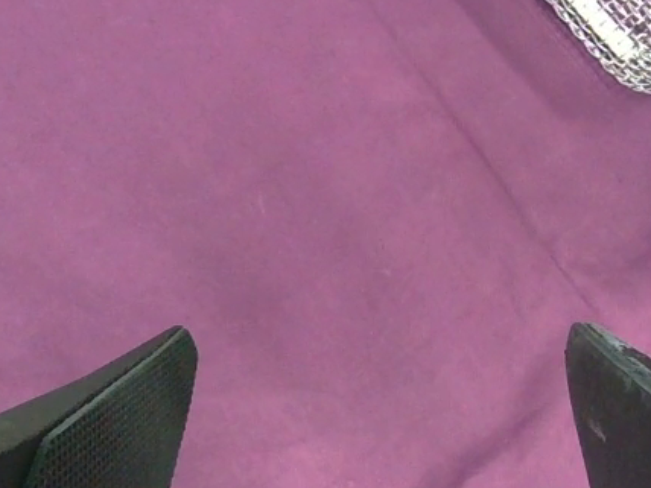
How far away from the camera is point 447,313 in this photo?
26.6cm

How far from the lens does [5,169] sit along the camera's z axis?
0.26 meters

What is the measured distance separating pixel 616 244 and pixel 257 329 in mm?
158

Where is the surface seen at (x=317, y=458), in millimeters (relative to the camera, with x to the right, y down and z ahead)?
(-3, 83, 254)

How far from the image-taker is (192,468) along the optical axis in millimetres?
249

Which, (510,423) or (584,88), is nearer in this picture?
(510,423)

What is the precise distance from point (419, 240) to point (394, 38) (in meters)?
0.09

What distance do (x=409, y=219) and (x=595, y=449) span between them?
15.6 cm

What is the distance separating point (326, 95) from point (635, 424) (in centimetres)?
19.9

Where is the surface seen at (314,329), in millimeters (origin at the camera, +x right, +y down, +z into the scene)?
(-4, 34, 260)

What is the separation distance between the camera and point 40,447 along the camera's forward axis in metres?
0.08

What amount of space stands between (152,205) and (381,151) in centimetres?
9.3

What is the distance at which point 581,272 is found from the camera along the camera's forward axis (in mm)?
274

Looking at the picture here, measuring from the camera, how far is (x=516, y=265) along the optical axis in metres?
0.27

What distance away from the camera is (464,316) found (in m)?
0.27

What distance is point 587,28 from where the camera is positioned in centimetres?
27.1

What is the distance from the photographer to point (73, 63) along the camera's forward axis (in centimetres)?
26.4

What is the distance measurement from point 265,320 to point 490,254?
96 millimetres

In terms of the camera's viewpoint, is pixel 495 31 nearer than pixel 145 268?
No

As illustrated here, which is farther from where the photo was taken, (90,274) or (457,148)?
(457,148)

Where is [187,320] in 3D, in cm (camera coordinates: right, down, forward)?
(-5.2, 2.9, 25.6)
